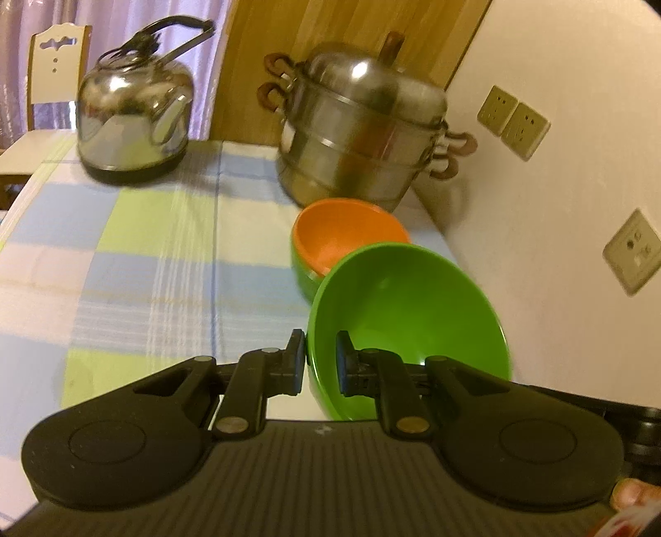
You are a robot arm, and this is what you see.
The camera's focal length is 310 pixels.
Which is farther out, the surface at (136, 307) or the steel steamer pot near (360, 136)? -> The steel steamer pot near (360, 136)
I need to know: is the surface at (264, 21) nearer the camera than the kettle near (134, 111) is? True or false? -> False
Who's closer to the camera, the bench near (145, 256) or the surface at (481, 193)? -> The bench near (145, 256)
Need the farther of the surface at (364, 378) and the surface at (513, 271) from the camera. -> The surface at (513, 271)
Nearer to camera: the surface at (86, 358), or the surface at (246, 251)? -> The surface at (86, 358)
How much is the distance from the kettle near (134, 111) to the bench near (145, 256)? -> ~22.0cm
